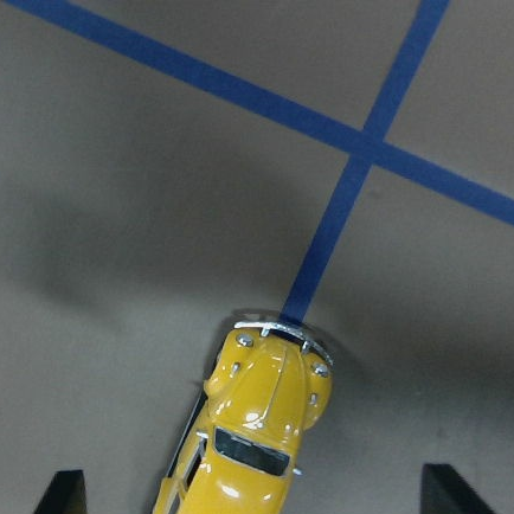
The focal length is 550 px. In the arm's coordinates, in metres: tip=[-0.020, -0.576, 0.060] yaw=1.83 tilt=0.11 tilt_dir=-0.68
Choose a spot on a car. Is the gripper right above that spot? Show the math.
Car: at (267, 391)
Going straight down, the gripper lands at: (249, 426)
Offset right in the picture ≈ 0.007 m
Offset up in the picture ≈ 0.011 m
Picture right, in the arm's axes = (cos(yaw), sin(yaw)) = (cos(1.83), sin(1.83)) = (-0.256, 0.967)
Picture up, in the arm's axes = (-sin(yaw), cos(yaw)) = (-0.967, -0.256)
Move = offset right × picture right + offset up × picture up = 0.007 × (-0.256, 0.967) + 0.011 × (-0.967, -0.256) = (-0.012, 0.004) m
Target = tip + move = (-0.020, -0.576) + (-0.012, 0.004) = (-0.032, -0.572) m
Distance to move = √((-0.012)² + 0.004²) = 0.013 m
Lined up (within 0.02 m)? 0.013 < 0.02, so yes
